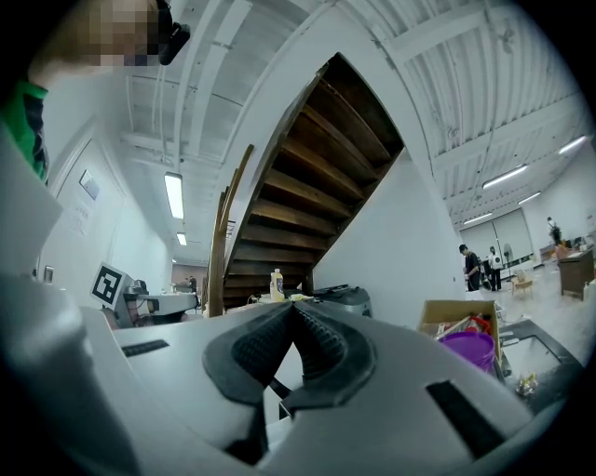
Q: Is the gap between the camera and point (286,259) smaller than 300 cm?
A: yep
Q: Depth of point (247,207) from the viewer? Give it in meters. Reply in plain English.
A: Relative to the camera, point (247,207) sits at a depth of 1.07 m.
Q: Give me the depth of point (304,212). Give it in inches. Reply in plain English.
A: Point (304,212) sits 60 in from the camera.
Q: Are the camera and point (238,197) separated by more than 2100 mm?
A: nope
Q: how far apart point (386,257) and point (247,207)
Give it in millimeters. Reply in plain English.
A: The straight-line distance between point (386,257) and point (247,207) is 1472 mm.
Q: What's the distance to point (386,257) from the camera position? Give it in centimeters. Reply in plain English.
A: Along the camera's viewing axis, point (386,257) is 136 cm out.
